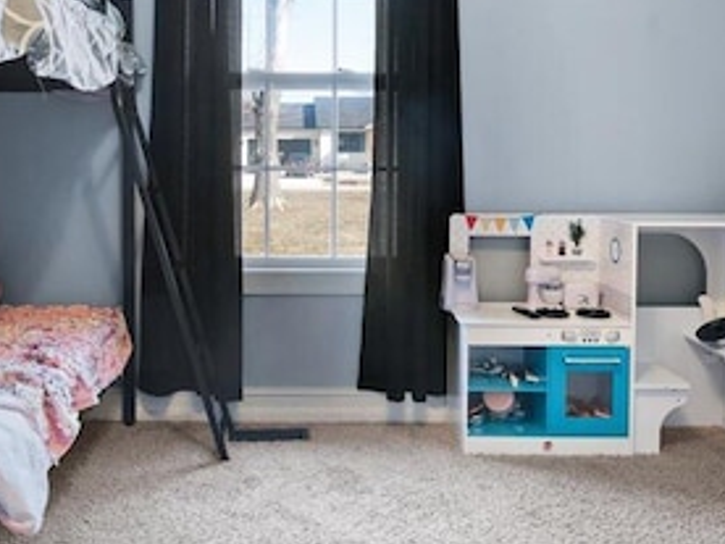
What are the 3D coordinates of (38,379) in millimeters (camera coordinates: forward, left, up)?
(1786, 865, -275)

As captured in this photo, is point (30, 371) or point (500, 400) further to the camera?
point (500, 400)

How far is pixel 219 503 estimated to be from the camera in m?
2.21

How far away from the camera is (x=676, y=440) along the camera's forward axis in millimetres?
2907

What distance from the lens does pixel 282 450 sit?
261 centimetres

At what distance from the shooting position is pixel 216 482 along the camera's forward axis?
235cm

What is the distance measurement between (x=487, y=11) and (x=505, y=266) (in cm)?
104

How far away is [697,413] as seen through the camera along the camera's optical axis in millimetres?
3060

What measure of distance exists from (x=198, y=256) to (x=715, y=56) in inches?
88.6

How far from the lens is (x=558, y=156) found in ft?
9.47

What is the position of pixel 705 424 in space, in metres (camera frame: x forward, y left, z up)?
(3.07, -1.33, -0.57)

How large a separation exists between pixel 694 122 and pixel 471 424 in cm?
153

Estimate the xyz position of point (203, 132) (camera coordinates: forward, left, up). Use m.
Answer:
(2.56, 0.63, 0.55)

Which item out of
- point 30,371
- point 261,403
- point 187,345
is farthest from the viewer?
point 261,403

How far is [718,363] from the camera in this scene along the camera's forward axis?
303 cm

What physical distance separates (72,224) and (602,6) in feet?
7.63

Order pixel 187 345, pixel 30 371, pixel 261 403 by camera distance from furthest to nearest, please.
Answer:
pixel 261 403 > pixel 187 345 > pixel 30 371

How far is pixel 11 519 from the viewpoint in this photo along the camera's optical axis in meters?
1.42

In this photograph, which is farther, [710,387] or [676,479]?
[710,387]

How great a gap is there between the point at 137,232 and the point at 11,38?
139cm

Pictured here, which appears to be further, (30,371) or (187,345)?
(187,345)

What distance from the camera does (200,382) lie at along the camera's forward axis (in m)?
2.44

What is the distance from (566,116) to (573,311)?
30.8 inches
